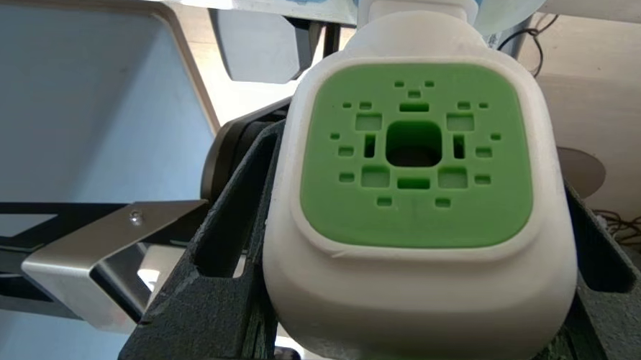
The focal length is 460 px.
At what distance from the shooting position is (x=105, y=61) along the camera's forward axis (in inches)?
45.26

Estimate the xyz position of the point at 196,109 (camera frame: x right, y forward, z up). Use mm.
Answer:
(-372, 1440, 215)

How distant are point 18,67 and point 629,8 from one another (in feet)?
4.27

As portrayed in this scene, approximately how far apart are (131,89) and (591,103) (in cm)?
123.3

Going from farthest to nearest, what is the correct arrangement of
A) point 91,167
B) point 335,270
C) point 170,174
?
1. point 170,174
2. point 91,167
3. point 335,270

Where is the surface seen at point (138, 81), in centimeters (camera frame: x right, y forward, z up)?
(-43.1, 114.2, 23.7)

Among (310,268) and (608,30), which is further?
(608,30)

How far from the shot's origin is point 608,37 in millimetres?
1064

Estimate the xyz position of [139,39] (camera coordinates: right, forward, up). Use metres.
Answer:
(-0.446, 1.185, 0.351)

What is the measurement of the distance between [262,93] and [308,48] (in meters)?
0.58

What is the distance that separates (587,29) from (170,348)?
4.079 ft

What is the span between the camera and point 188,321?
8.0 cm

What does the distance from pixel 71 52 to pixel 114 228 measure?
38.57 inches

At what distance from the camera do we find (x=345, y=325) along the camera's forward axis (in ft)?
0.24

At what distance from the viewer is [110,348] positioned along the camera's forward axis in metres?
1.08

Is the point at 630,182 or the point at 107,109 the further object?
the point at 630,182

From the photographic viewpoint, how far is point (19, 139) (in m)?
1.04

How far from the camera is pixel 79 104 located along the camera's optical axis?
1.08 meters

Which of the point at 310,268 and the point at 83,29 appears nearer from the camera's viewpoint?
the point at 310,268

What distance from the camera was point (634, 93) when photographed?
1206 mm

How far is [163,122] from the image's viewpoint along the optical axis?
126.7 centimetres

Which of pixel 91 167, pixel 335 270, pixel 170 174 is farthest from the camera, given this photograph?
pixel 170 174

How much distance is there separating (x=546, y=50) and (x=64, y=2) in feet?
4.12
